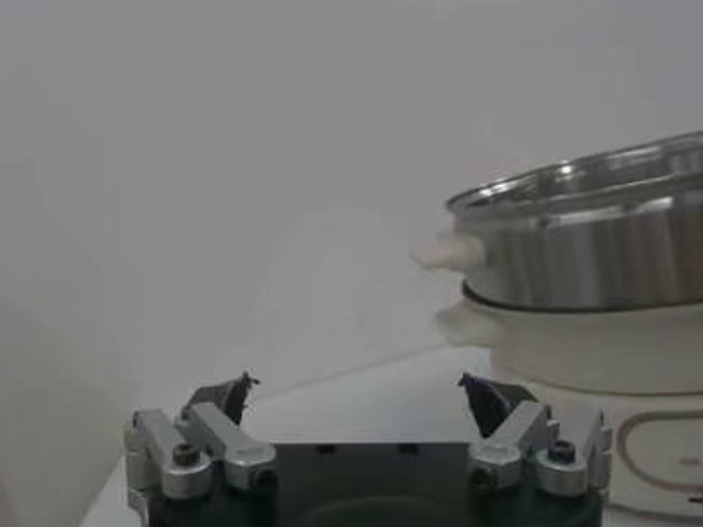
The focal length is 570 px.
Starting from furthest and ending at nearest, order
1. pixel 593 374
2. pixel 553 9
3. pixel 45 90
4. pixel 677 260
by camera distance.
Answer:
pixel 553 9 > pixel 45 90 > pixel 593 374 > pixel 677 260

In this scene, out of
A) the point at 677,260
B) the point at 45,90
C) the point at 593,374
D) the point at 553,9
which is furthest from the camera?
the point at 553,9

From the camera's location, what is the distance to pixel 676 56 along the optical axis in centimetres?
75.8

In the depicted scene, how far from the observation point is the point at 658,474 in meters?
0.348

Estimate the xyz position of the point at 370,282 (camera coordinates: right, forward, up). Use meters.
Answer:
(0.024, 0.750, -0.025)

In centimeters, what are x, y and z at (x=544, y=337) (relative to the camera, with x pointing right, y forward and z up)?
(12.6, 37.8, -4.9)

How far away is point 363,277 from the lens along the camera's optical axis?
74.7 cm

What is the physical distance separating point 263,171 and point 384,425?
33.4 cm

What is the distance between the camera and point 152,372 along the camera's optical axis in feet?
2.379

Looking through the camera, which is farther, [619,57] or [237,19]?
[619,57]

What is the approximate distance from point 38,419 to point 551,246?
670 millimetres

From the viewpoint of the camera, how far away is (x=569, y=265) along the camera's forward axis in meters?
0.347

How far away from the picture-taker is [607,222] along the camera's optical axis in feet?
1.073

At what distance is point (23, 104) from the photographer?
64.1 cm

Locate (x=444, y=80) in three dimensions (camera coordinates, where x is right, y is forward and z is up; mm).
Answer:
(117, 719, 231)

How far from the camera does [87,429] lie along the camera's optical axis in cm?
72.5

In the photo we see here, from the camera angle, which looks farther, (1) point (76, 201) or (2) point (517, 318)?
(1) point (76, 201)

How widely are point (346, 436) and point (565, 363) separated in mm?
291

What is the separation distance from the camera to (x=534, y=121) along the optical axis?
2.448 ft

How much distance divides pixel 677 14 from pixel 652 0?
1.62 inches

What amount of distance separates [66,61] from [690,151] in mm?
660

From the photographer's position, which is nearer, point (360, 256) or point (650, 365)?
point (650, 365)

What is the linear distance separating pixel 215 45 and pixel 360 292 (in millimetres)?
354
